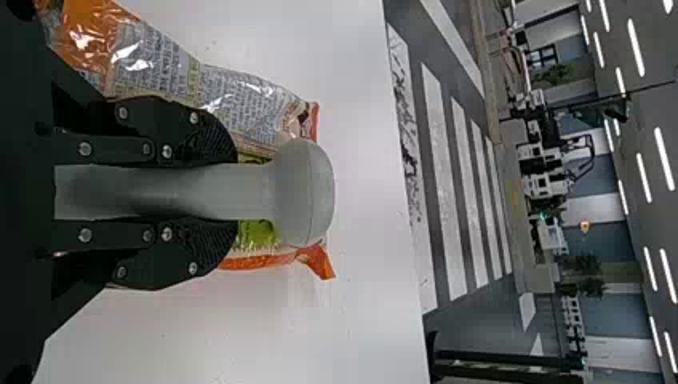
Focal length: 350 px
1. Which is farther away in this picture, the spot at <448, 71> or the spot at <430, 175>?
The spot at <448, 71>.
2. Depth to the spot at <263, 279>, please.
About 0.30 m.
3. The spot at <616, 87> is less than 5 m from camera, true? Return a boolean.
False
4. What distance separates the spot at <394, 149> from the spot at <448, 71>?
About 4.12 m.
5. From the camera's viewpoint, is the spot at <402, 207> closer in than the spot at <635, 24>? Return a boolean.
True
